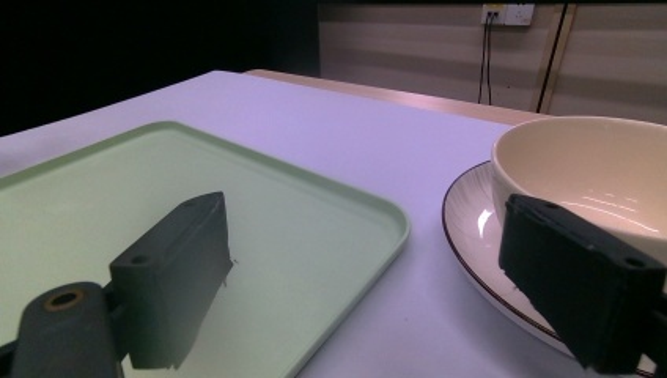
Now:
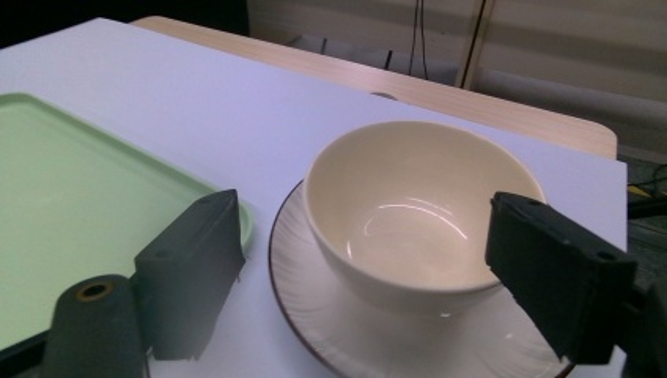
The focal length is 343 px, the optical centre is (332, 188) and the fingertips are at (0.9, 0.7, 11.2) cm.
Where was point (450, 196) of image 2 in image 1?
[628, 191]
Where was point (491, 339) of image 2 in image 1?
out of view
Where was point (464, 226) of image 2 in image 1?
[653, 220]
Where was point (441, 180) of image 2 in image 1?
[615, 176]
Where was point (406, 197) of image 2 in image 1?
[575, 195]
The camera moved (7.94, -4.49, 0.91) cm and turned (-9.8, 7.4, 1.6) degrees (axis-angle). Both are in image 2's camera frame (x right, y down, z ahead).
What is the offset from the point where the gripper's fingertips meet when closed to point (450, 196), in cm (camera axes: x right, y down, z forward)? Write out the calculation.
Same point in image 1: (628, 191)
Lens distortion: small
Without the rotation = (628, 191) rotated by (9.8, -7.4, -1.6) degrees = (561, 127)
Shift in x = 561 − 450 = 111 px
Pixels from centre = 561 − 332 = 229 px
Depth = (focal length × move right − pixels from centre × move ahead) / shift = (343 × 7.94 − 229 × 0.91) / 111 = (2723.42 − 208.39) / 111 = 2515.03 / 111 = 22.7 cm
Right of the camera = (x − centre x) × depth / focal length = (450 − 332) × 22.7 / 343 = 7.8 cm
Down from the camera = (y − centre y) × depth / focal length = (196 − 188) × 22.7 / 343 = 0.5 cm
From the fingertips = (right, down, depth) − fingertips = (7.8, 0.5, 22.7) − (0.9, 0.7, 11.2) = (6.9, -0.2, 11.5) cm
Between the fingers? no
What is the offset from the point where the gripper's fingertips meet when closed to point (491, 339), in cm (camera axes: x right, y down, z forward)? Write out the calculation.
Same point in image 1: out of view, so can't triangulate
Estimated depth ≈ 16.7 cm
Right of the camera = (x − centre x) × depth / focal length = (491 − 332) × 16.7 / 343 = 7.7 cm
Down from the camera = (y − centre y) × depth / focal length = (339 − 188) × 16.7 / 343 = 7.4 cm
From the fingertips = (right, down, depth) − fingertips = (7.7, 7.4, 16.7) − (0.9, 0.7, 11.2) = (6.8, 6.7, 5.5) cm
Between the fingers? no
